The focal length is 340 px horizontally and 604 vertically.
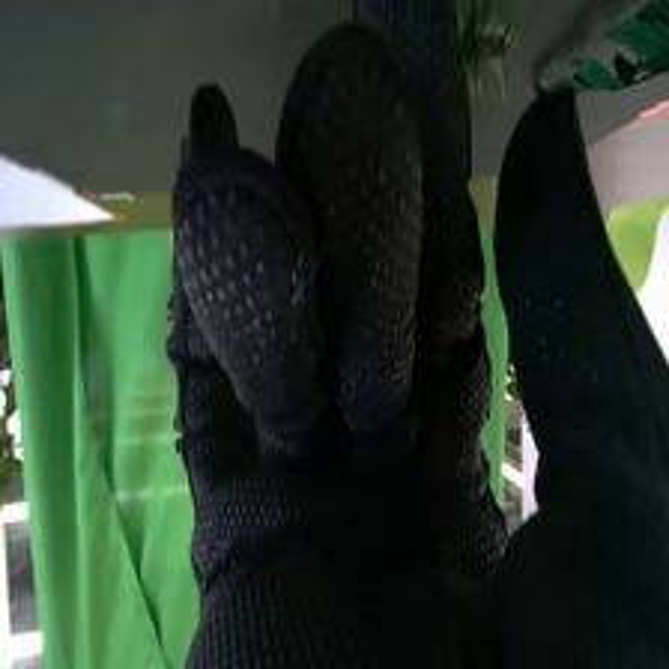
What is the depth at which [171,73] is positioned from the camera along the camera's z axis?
0.468 feet

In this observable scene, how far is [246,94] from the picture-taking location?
15.4 centimetres

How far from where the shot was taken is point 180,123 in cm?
17.8

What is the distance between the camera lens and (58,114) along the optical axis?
0.164 metres

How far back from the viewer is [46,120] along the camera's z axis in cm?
16.9

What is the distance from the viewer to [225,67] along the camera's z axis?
139mm

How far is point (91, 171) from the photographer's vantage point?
226 mm

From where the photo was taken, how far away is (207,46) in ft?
0.430

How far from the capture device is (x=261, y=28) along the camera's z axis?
4.91 inches
